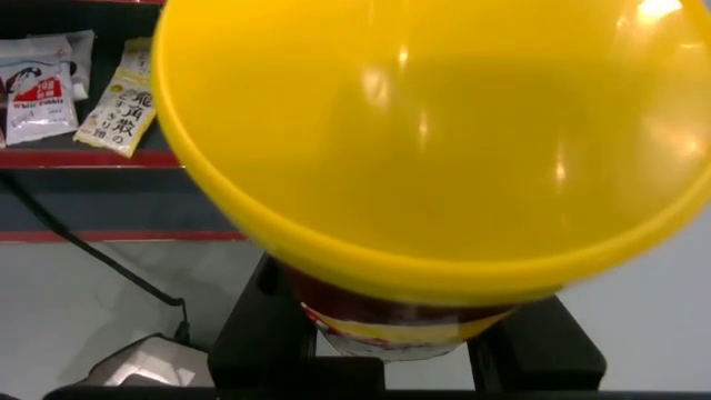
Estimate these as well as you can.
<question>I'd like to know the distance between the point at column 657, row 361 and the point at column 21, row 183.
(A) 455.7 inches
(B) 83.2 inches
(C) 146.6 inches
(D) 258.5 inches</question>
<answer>B</answer>
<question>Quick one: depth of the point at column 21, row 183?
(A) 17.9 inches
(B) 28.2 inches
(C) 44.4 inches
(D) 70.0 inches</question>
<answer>C</answer>
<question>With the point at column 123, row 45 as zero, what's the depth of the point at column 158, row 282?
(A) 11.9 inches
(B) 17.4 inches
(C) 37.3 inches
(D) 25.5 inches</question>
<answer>A</answer>
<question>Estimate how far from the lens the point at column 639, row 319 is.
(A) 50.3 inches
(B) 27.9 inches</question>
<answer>A</answer>
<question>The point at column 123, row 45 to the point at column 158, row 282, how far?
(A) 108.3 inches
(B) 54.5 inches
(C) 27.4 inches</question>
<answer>C</answer>
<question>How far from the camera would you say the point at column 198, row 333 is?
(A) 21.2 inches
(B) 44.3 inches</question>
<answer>B</answer>
